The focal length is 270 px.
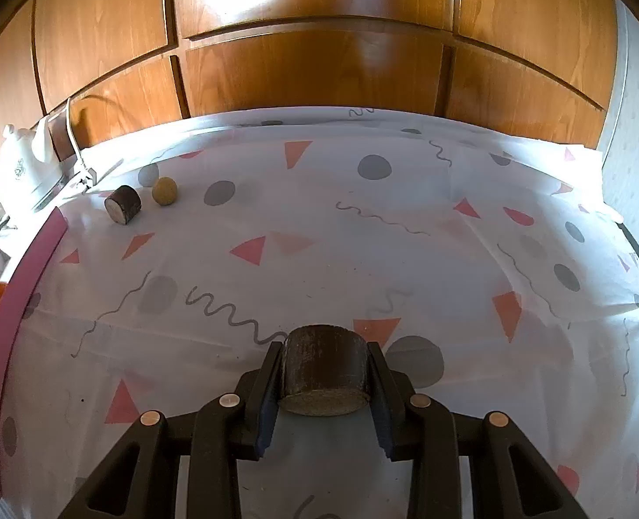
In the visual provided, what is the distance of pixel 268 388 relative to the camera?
8.2 cm

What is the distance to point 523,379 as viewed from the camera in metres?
0.099

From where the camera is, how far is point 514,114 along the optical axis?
0.298 meters

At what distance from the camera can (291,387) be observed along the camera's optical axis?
0.290ft

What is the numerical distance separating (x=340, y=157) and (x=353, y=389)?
19.9 centimetres

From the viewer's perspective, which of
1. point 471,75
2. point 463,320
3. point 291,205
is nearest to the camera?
point 463,320

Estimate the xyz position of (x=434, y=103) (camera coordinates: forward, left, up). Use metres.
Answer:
(0.317, -0.164, 0.230)

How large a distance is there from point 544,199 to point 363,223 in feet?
0.744

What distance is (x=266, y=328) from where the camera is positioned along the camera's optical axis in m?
0.130

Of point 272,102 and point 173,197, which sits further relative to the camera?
point 272,102

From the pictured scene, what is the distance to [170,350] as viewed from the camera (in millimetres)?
120

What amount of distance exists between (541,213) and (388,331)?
0.230 m

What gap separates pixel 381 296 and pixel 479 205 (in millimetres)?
149

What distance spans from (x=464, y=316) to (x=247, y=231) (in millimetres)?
151

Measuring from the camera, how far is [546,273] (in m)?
0.151

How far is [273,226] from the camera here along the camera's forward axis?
0.616 ft

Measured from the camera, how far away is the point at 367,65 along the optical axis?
0.292 meters

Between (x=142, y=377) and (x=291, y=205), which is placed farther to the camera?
(x=291, y=205)

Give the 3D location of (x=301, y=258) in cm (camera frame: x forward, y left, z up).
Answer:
(16.5, 1.1, 0.0)

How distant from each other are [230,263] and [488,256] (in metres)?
0.176

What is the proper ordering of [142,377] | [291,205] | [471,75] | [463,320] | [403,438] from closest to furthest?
1. [403,438]
2. [142,377]
3. [463,320]
4. [291,205]
5. [471,75]

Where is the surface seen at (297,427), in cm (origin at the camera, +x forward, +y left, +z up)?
(9.5, 0.9, -6.9)

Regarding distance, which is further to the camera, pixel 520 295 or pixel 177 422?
pixel 520 295
